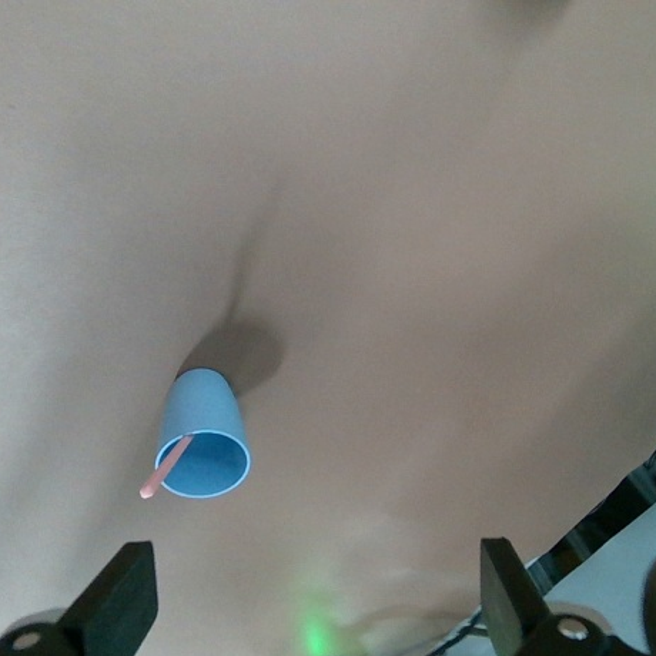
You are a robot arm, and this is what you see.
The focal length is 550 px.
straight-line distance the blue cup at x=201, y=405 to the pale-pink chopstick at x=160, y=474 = 8 cm
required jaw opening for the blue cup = 7 cm
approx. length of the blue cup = 12 cm
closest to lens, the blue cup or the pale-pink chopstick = the pale-pink chopstick
